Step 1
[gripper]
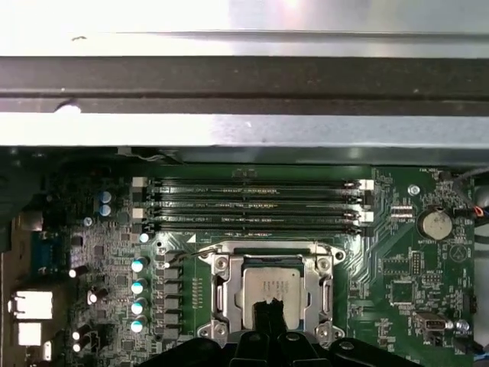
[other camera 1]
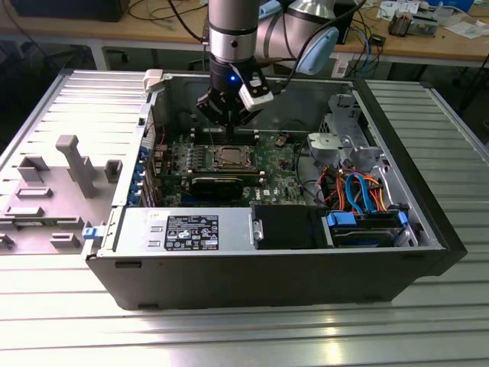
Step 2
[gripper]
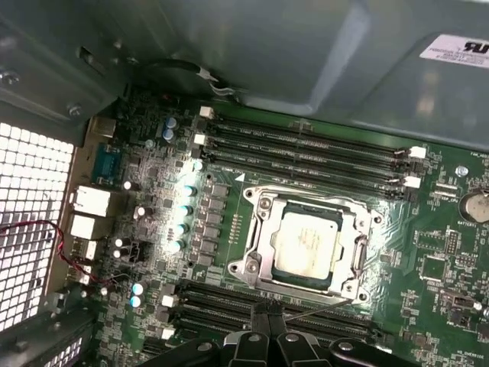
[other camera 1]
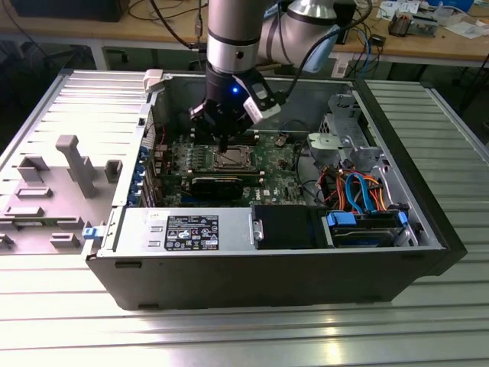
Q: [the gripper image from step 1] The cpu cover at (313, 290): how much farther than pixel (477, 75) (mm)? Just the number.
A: 143
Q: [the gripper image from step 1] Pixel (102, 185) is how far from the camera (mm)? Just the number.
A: 213
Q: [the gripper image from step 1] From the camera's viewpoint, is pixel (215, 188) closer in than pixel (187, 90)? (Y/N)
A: N
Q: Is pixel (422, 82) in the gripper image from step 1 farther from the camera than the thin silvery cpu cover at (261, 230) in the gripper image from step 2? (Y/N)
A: N
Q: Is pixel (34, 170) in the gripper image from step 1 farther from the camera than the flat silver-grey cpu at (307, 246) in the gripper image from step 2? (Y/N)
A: N
